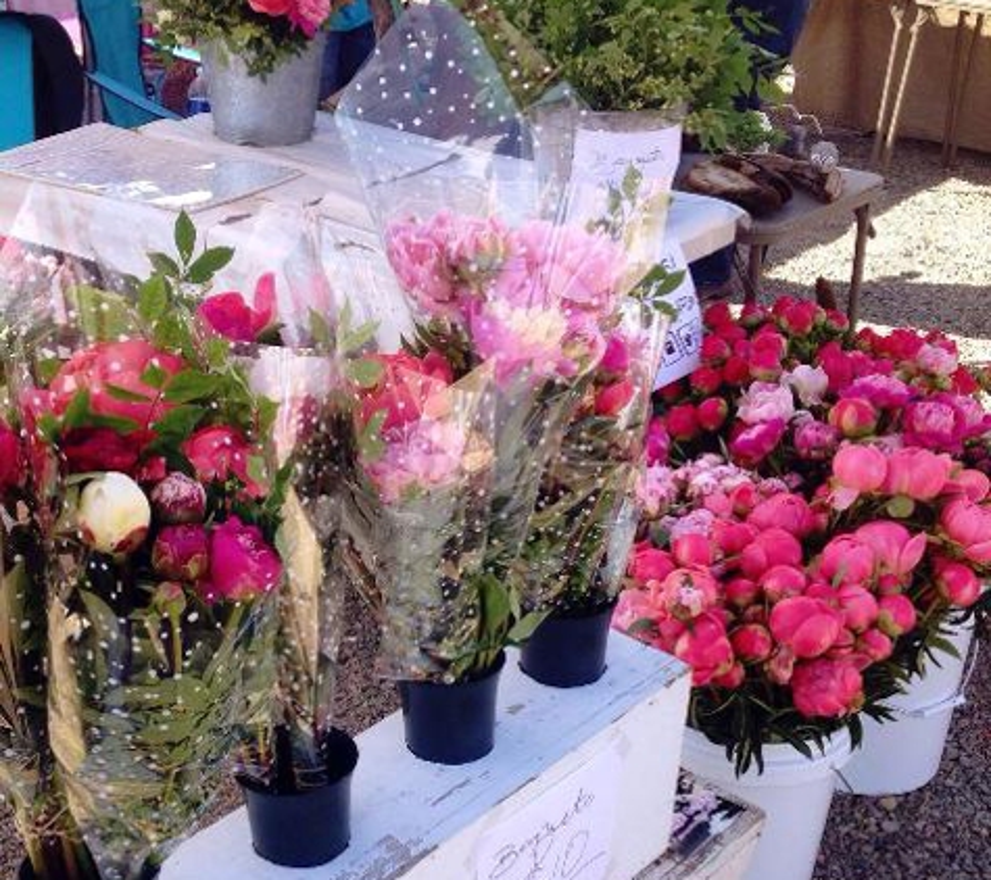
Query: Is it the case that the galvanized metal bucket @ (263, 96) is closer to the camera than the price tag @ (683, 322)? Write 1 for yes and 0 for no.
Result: 0
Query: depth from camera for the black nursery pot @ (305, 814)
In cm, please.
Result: The black nursery pot @ (305, 814) sits about 220.6 centimeters away.
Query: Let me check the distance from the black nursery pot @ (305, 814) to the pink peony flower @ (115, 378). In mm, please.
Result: 556 millimeters or so.
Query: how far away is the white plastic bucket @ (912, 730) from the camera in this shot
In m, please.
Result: The depth is 3.507 meters.
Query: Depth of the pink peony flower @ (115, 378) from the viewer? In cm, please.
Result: Approximately 197.2 centimeters.
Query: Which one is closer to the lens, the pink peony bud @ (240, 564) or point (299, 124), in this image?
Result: The pink peony bud @ (240, 564) is in front.
